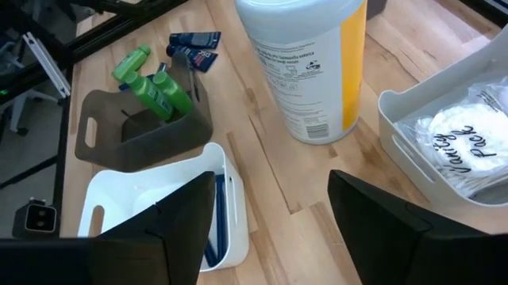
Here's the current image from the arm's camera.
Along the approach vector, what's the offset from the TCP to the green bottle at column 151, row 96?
approx. 0.304 m

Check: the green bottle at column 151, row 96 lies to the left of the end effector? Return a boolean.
true

